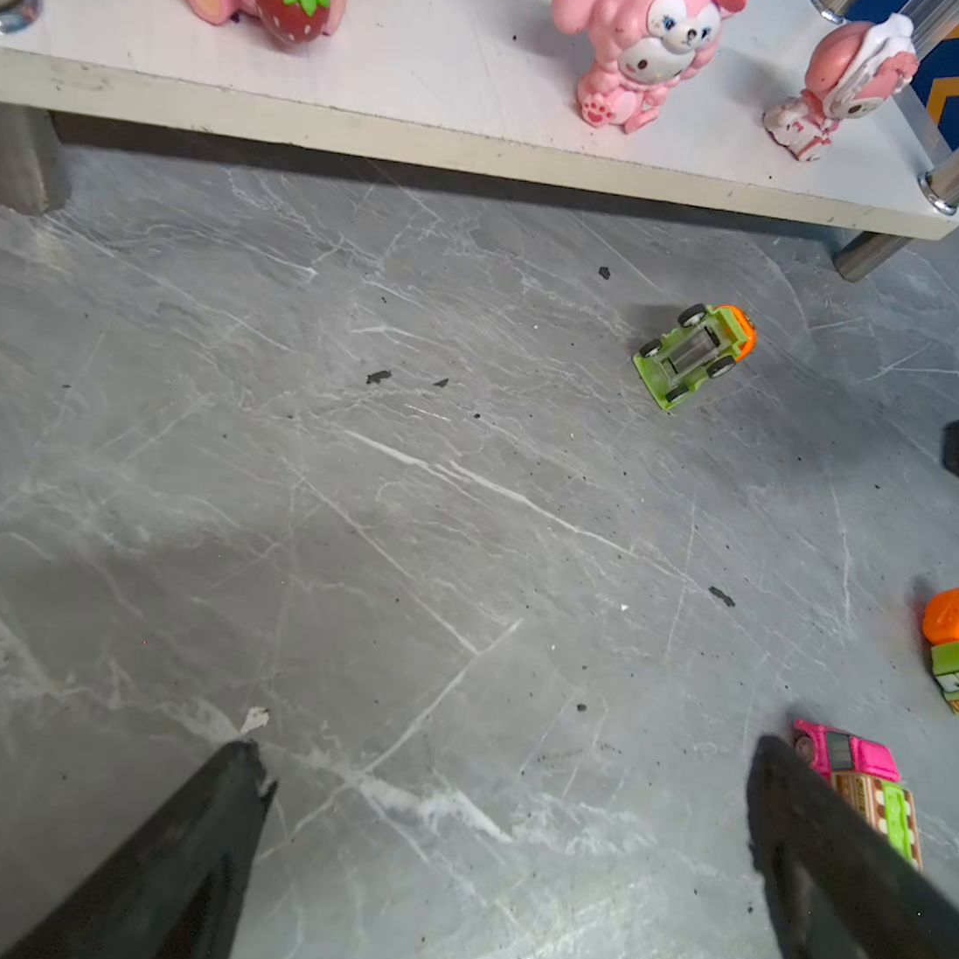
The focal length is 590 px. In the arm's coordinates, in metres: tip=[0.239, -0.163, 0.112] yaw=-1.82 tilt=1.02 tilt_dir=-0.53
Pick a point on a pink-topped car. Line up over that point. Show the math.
Pink-topped car: at (826, 747)
Going straight down, the gripper lands at: (358, 777)
Gap right in the image ≈ 0.177 m
Gap up in the image ≈ 0.008 m
Image right, in the arm's axes = (cos(yaw), sin(yaw)) = (cos(-1.82), sin(-1.82)) = (-0.247, -0.969)
Image up, in the arm's axes = (-sin(yaw), cos(yaw)) = (0.969, -0.247)
Move = gap right · image right + gap up · image up = 0.177 · (-0.247, -0.969) + 0.008 · (0.969, -0.247) = (-0.036, -0.173) m
New position = tip + move = (0.239, -0.163) + (-0.036, -0.173) = (0.203, -0.336) m
Distance to move = √((-0.036)² + (-0.173)²) = 0.177 m
Lined up before the move (within 0.02 m)? 0.177 ≥ 0.02, so no
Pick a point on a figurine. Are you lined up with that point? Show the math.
Figurine: at (861, 66)
Going straight down, the gripper lands at: (358, 777)
Gap right in the image ≈ 0.166 m
Gap up in the image ≈ 0.255 m
Image right, in the arm's axes = (cos(yaw), sin(yaw)) = (cos(-1.82), sin(-1.82)) = (-0.247, -0.969)
Image up, in the arm's axes = (-sin(yaw), cos(yaw)) = (0.969, -0.247)
Move = gap right · image right + gap up · image up = 0.166 · (-0.247, -0.969) + 0.255 · (0.969, -0.247) = (0.206, -0.224) m
New position = tip + move = (0.239, -0.163) + (0.206, -0.224) = (0.445, -0.387) m
Distance to move = √(0.206² + (-0.224)²) = 0.304 m
Lined up (within 0.02 m)? 0.304 ≥ 0.02, so no
